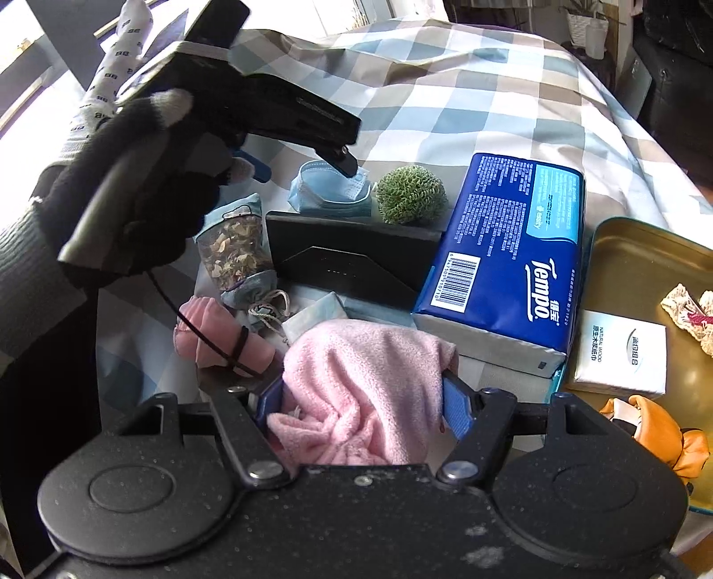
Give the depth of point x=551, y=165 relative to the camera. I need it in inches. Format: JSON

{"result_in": 8.7}

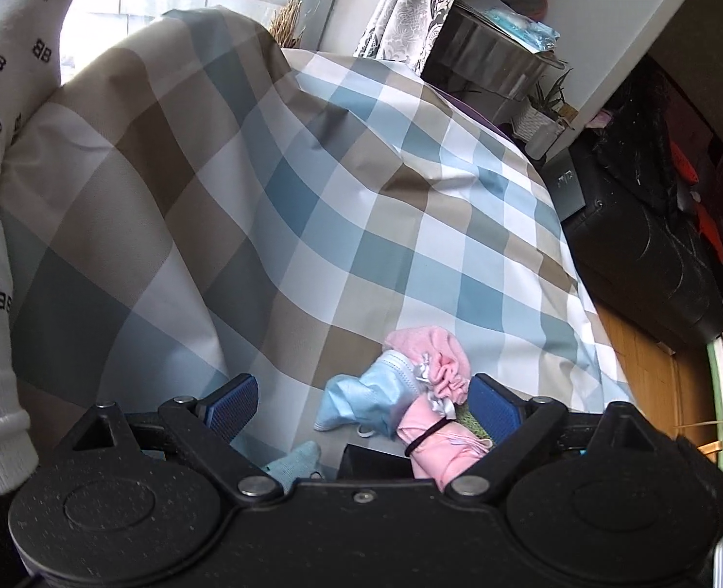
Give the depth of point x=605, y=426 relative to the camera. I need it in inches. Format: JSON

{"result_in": 2.9}

